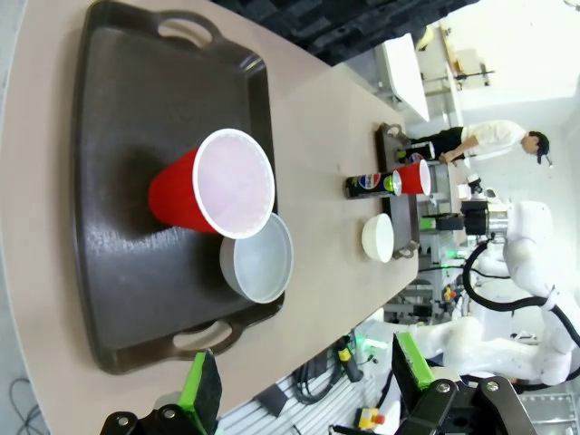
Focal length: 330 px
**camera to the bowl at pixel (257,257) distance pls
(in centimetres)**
44.6 centimetres

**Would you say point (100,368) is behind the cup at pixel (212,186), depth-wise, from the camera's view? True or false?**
False

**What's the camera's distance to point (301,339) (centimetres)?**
56.1 centimetres

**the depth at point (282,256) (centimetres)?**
44.8 centimetres

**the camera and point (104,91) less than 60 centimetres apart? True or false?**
True

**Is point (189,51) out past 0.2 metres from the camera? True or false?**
True

